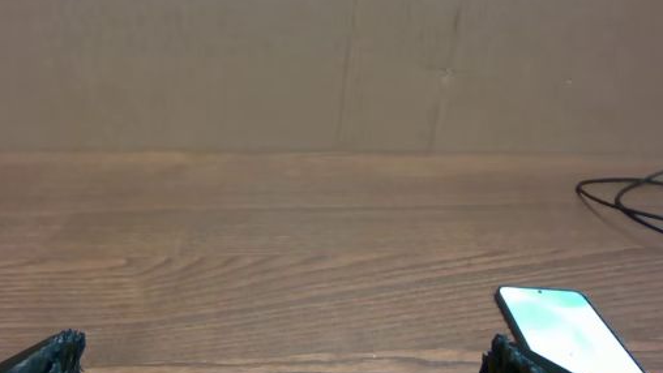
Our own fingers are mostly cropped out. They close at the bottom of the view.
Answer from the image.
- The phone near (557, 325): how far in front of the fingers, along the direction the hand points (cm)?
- roughly 18.7 cm
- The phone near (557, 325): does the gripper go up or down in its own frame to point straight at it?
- down
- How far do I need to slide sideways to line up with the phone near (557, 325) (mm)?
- right 211 mm
